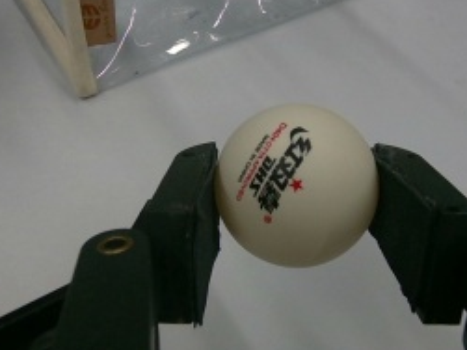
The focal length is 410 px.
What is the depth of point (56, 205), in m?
0.19
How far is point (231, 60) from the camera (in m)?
0.25
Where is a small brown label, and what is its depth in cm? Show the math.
Pixel: (97, 13)
Endpoints: (83, 16), (114, 12)
Size in the image = sqrt((114 - 83)**2 + (16 - 12)**2) = 31 px
True size ~ 1.6 cm
Depth = focal length * true size / size in the image = 410 * 1.6 / 31 = 21.2 cm
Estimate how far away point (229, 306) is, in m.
0.17
